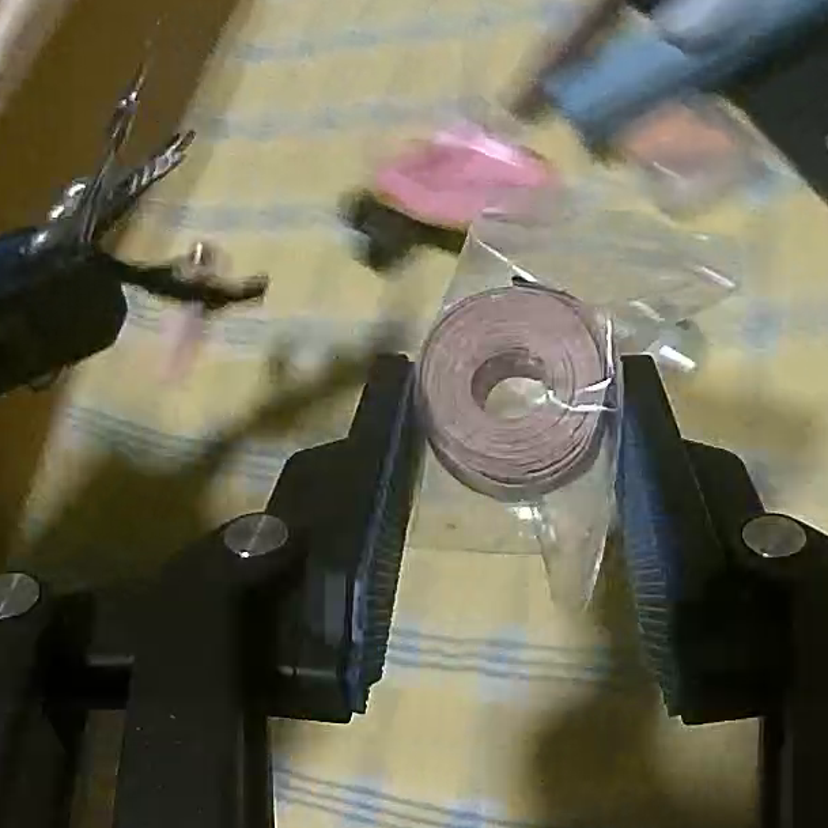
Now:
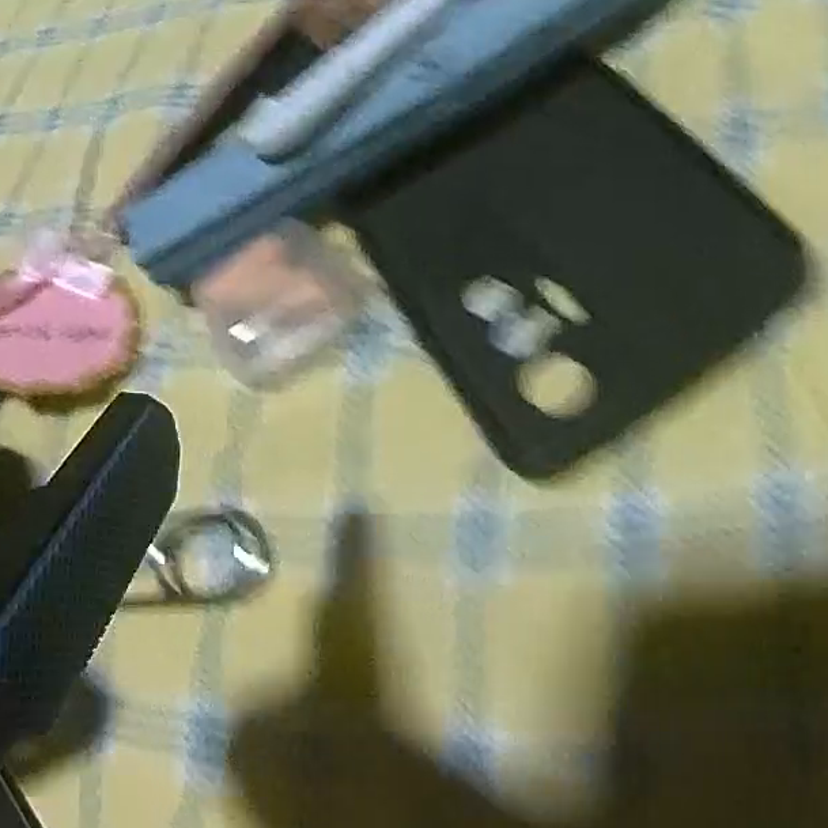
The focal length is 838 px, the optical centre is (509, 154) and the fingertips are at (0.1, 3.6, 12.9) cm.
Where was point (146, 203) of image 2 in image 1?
[573, 79]
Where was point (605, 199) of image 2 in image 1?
out of view
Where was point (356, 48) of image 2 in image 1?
out of view
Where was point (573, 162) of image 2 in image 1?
out of view
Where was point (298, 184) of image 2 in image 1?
[717, 68]
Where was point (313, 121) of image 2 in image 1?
[724, 22]
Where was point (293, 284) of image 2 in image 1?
[707, 138]
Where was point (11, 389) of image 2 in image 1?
[459, 227]
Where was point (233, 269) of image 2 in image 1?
[655, 131]
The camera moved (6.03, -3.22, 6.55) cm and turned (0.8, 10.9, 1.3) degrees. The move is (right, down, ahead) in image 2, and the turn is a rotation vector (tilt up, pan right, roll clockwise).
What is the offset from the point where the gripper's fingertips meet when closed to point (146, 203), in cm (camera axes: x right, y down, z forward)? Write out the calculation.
Same point in image 1: (573, 79)
Lens distortion: too large to triangulate
Depth by eye ≈ 19.6 cm
Right of the camera ≈ -9.1 cm
Down from the camera ≈ 1.2 cm
From the fingertips = (right, down, depth) - fingertips = (-9.1, 1.2, 19.6) - (0.1, 3.6, 12.9) = (-9.2, -2.4, 6.7) cm
Would the fingertips close on that exact spot? no
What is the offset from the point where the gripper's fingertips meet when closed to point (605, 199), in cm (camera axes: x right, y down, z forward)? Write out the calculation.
Same point in image 1: out of view, so can't triangulate
Depth by eye ≈ 19.3 cm
Right of the camera = (x - centre x) * depth / focal length = (605 - 509) * 19.3 / 838 = 2.2 cm
Down from the camera = (y - centre y) * depth / focal length = (199 - 154) * 19.3 / 838 = 1.0 cm
From the fingertips = (right, down, depth) - fingertips = (2.2, 1.0, 19.3) - (0.1, 3.6, 12.9) = (2.1, -2.6, 6.4) cm
Would the fingertips close on that exact spot? no
